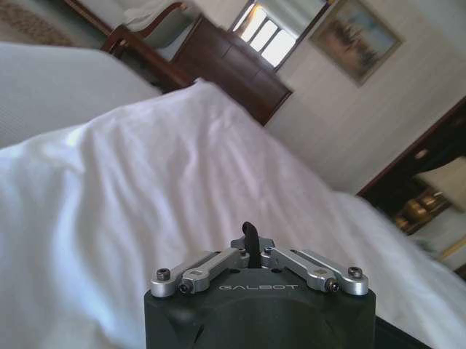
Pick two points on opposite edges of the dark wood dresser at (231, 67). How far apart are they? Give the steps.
Physical size: about 113.4 cm
Edges: (187, 37), (282, 103)
Apparent size = sqrt((282 - 187)^2 + (103 - 37)^2) = 116 px
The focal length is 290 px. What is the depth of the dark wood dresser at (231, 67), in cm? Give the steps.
Depth = focal length * physical size / apparent size = 290 * 113.4 / 116 = 283.5 cm
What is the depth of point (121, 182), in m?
0.403
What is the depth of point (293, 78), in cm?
327.4
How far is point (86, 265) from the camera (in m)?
0.273
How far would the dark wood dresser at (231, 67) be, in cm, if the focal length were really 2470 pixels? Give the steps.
Depth = focal length * physical size / apparent size = 2470 * 113.4 / 116 = 2414.6 cm
